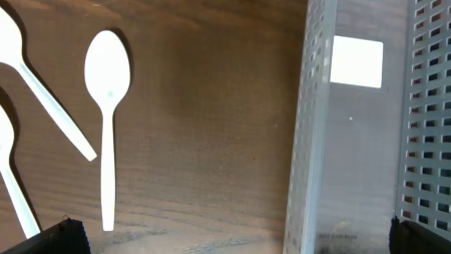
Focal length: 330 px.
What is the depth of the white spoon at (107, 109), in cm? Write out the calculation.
Physical size: about 17.2 cm
Edges: (107, 31), (107, 230)
Apparent size = 230 - 31 = 199 px
Depth = focal length * physical size / apparent size = 330 * 17.2 / 199 = 28.5 cm
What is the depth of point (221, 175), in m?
0.292
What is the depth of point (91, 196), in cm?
27.8
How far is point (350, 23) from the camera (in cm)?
31.4
